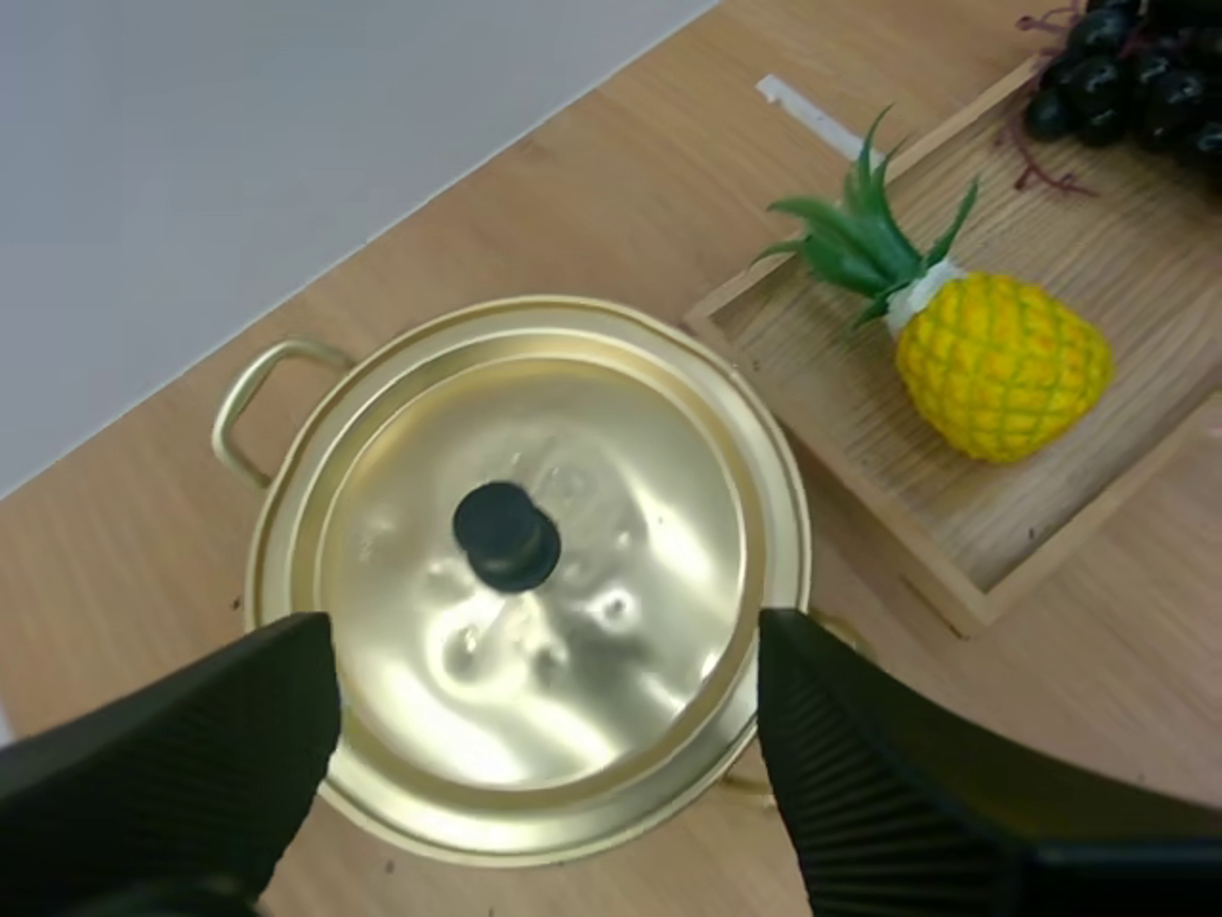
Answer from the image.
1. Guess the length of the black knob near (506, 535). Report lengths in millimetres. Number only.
33
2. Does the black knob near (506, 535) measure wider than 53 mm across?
nope
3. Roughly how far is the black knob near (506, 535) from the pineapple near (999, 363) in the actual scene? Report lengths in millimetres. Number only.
163
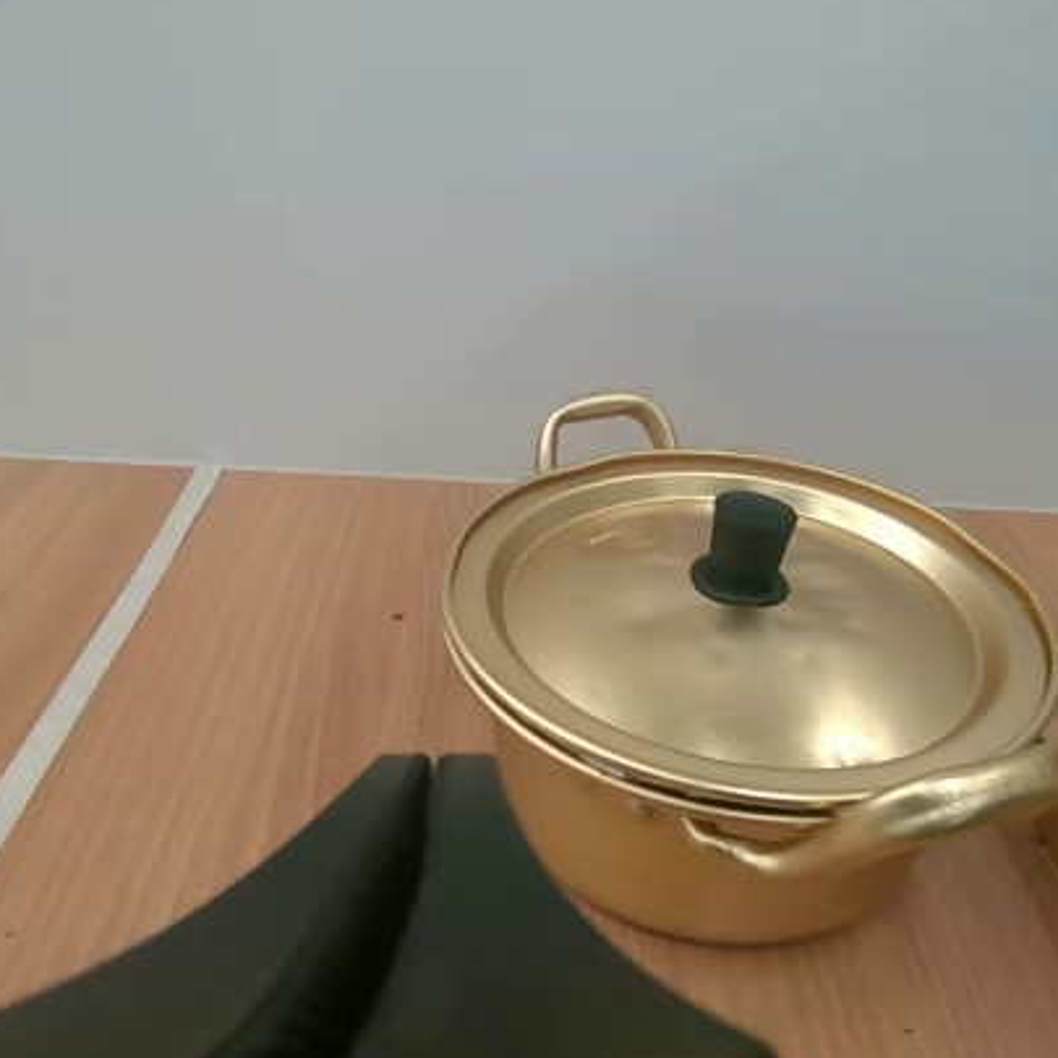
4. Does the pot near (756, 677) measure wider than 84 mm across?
yep
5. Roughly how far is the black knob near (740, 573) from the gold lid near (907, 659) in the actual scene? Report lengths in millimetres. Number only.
49
